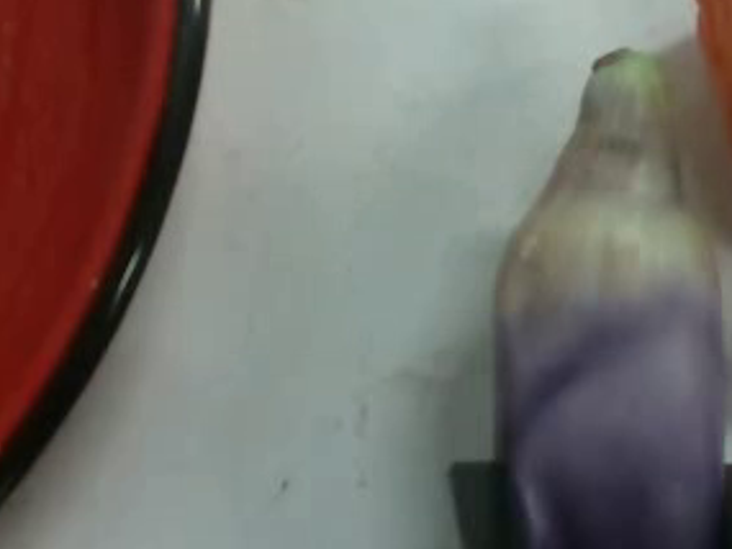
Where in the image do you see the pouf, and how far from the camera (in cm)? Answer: I don't see the pouf anywhere in the frame.
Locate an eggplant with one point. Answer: x=622, y=429
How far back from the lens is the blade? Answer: No blade in view, so I can't say.
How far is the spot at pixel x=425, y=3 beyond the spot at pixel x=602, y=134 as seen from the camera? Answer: My estimate is 5 cm.
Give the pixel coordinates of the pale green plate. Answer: I can't answer that: there isn't a pale green plate in the photo.
